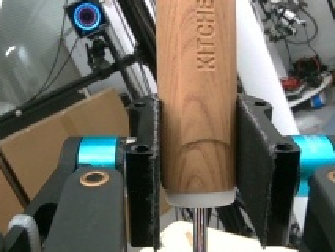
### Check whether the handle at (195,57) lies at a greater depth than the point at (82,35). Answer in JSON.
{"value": false}

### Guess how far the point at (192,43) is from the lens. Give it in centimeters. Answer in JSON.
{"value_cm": 9.5}

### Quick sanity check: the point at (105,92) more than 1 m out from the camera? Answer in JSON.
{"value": true}

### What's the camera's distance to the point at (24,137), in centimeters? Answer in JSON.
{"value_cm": 186.9}

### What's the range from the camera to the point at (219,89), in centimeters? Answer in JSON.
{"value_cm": 9.6}

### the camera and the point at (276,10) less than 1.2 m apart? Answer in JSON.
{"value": false}

